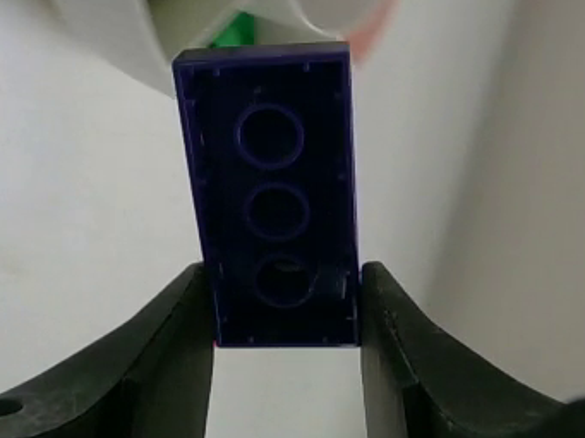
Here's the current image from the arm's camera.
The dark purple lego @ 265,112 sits 12.4 cm from the camera.
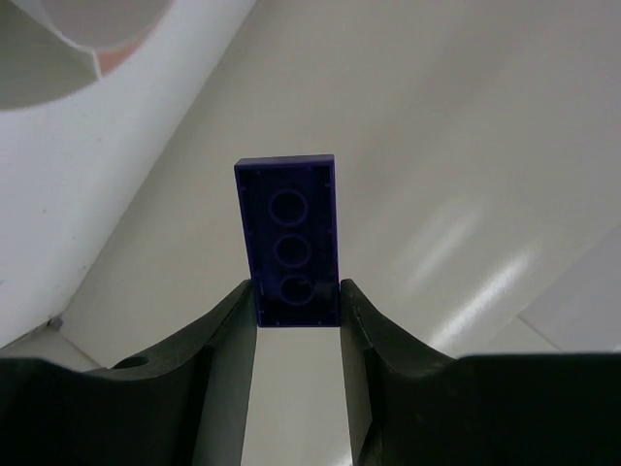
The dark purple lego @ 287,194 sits 12.3 cm from the camera.
